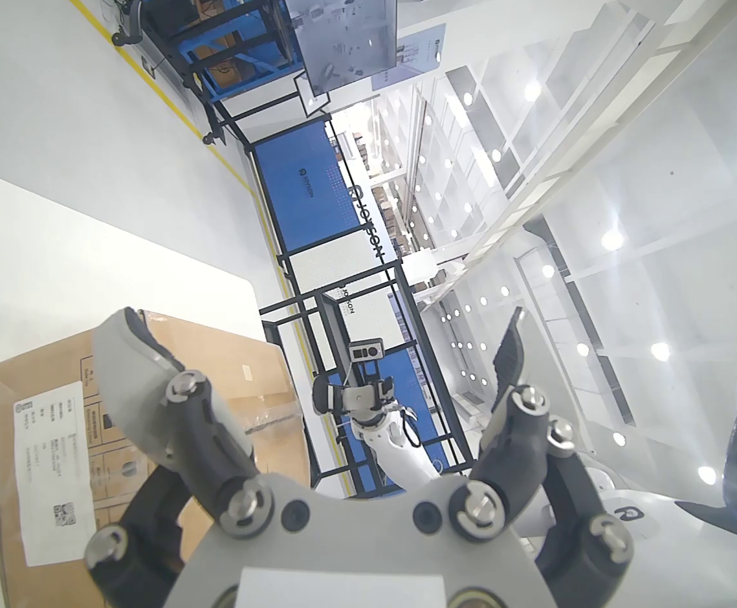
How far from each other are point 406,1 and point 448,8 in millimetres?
429

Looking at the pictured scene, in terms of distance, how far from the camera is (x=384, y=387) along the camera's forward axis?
1.640 ft

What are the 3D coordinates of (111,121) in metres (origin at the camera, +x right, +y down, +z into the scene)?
(-1.274, -0.902, 1.415)

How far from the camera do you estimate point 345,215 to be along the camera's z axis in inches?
138.11

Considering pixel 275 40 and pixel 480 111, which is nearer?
pixel 275 40

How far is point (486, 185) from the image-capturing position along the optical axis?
5.24 m

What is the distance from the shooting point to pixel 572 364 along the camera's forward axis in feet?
16.12

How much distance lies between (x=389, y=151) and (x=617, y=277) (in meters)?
3.99

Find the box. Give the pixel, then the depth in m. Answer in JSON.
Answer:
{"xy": [239, 351], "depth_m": 0.382}

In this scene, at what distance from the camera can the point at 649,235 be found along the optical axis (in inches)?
151.21

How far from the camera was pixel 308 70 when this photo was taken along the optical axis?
2.42 meters

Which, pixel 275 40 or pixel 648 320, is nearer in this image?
pixel 275 40

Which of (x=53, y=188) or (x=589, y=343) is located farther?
(x=589, y=343)

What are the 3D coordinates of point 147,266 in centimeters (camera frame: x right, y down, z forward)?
(-36.3, -6.2, 49.3)

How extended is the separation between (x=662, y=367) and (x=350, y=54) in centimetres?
515.7

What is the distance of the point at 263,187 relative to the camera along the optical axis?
3563 mm

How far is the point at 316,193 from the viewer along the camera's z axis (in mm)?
3529

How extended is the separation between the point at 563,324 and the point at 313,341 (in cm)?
409.5
